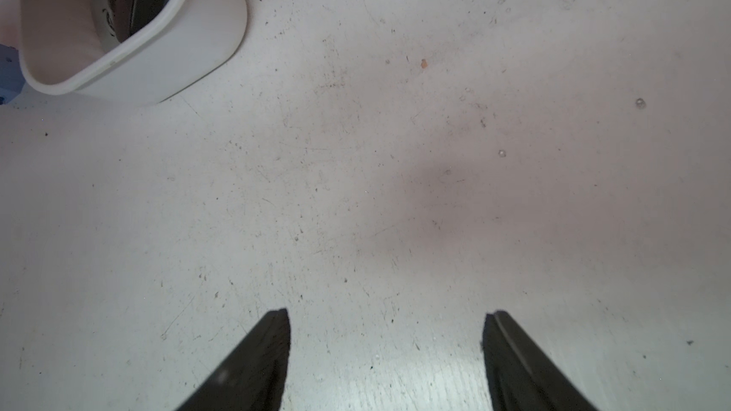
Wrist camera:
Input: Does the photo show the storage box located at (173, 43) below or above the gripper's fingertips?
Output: Above
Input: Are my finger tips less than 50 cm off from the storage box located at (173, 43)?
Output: Yes
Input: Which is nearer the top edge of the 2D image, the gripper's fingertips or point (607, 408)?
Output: The gripper's fingertips
